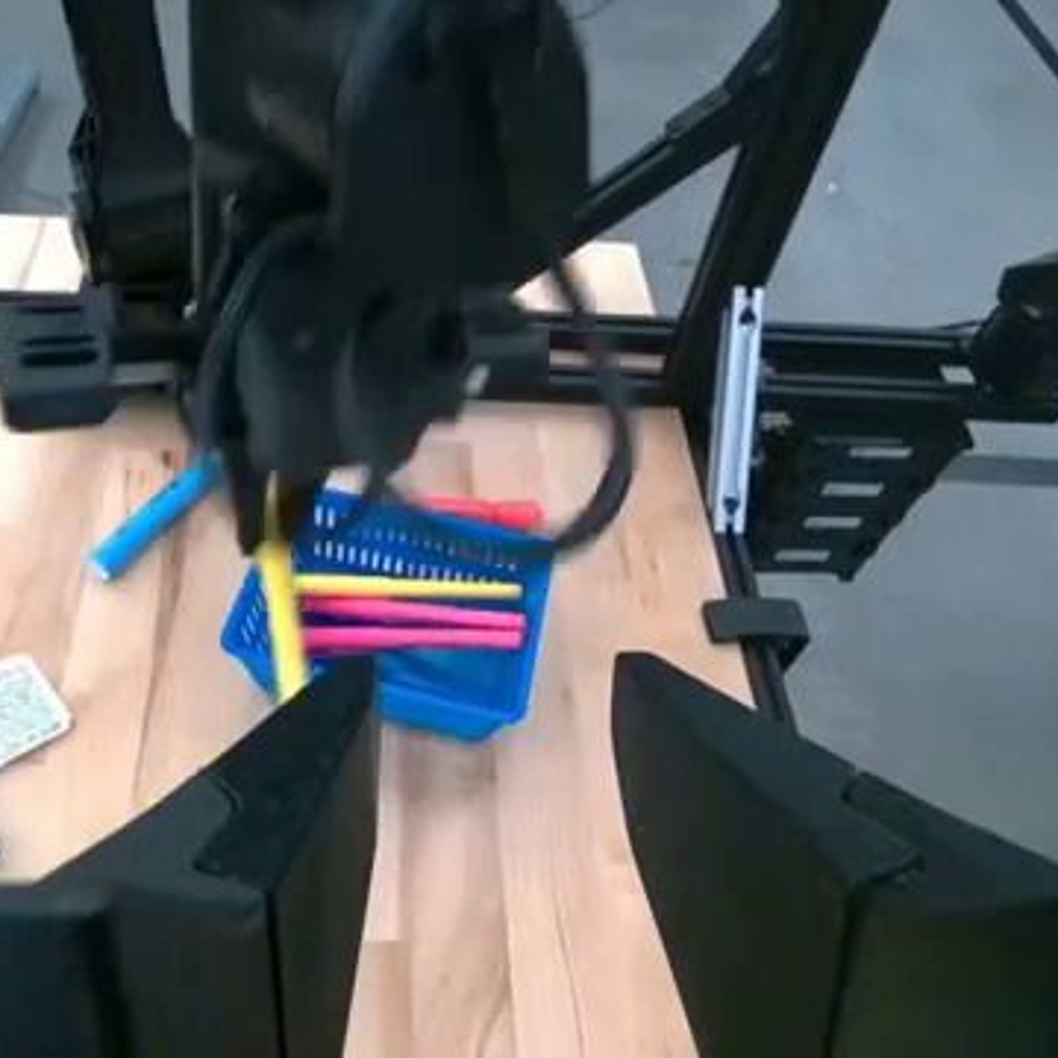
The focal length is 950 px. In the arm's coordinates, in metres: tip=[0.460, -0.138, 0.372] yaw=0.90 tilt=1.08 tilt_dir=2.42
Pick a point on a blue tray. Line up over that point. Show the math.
Blue tray: at (456, 692)
Going straight down, the gripper lands: below the image
Gap right in the image ~ 0.042 m
Gap up in the image ~ 0.221 m
Image right, in the arm's axes = (cos(yaw), sin(yaw)) = (cos(0.90), sin(0.90)) = (0.622, 0.783)
Image up, in the arm's axes = (-sin(yaw), cos(yaw)) = (-0.783, 0.622)
Move = gap right * image right + gap up * image up = 0.042 * (0.622, 0.783) + 0.221 * (-0.783, 0.622) = (-0.147, 0.170) m
New position = tip + move = (0.460, -0.138) + (-0.147, 0.170) = (0.313, 0.032) m
Length of the move = sqrt((-0.147)**2 + 0.170**2) = 0.225 m
Lined up to begin with (within 0.02 m)? 0.225 >= 0.02, so no
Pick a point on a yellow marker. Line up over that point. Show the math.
Yellow marker: at (339, 586)
Going straight down, the gripper lands: below the image
Gap right in the image ~ -0.025 m
Gap up in the image ~ 0.274 m
Image right, in the arm's axes = (cos(yaw), sin(yaw)) = (cos(0.90), sin(0.90)) = (0.622, 0.783)
Image up, in the arm's axes = (-sin(yaw), cos(yaw)) = (-0.783, 0.622)
Move = gap right * image right + gap up * image up = -0.025 * (0.622, 0.783) + 0.274 * (-0.783, 0.622) = (-0.230, 0.151) m
New position = tip + move = (0.460, -0.138) + (-0.230, 0.151) = (0.230, 0.013) m
Length of the move = sqrt((-0.230)**2 + 0.151**2) = 0.275 m
Lined up to begin with (within 0.02 m)? 0.275 >= 0.02, so no
